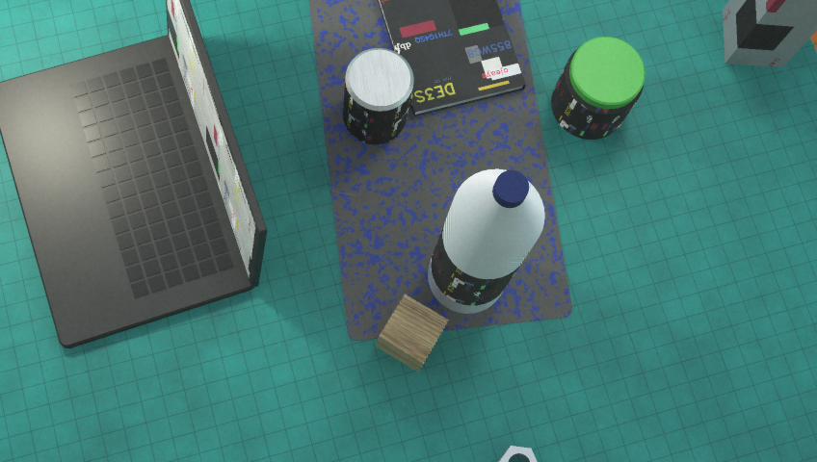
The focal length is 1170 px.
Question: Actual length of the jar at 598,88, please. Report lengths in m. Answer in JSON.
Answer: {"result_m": 0.12}

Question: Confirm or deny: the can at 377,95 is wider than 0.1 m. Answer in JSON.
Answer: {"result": false}

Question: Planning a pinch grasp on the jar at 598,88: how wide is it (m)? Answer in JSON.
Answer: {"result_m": 0.09}

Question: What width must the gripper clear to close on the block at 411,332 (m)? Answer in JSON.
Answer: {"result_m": 0.05}

